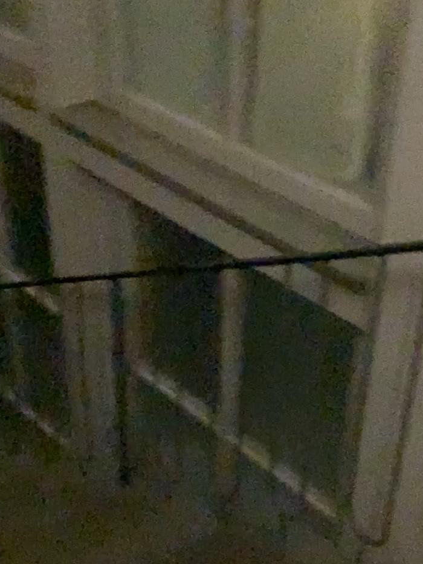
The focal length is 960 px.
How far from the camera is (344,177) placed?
277 centimetres

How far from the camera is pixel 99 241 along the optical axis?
12.5 feet

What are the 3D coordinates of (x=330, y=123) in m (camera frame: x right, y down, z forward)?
(0.34, -0.46, 2.78)

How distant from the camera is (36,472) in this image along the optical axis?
3986mm

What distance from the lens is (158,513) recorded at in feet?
10.6

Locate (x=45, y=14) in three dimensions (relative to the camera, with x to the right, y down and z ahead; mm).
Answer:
(-570, -920, 3423)

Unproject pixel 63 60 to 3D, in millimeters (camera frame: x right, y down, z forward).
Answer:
(-516, -776, 3468)

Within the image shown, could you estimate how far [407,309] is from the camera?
2.47m

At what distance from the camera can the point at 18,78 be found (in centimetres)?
394

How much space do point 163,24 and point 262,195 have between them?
26.2 inches

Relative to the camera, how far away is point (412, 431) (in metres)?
2.57

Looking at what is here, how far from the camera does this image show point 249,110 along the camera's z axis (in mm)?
3045

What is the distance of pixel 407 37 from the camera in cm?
216
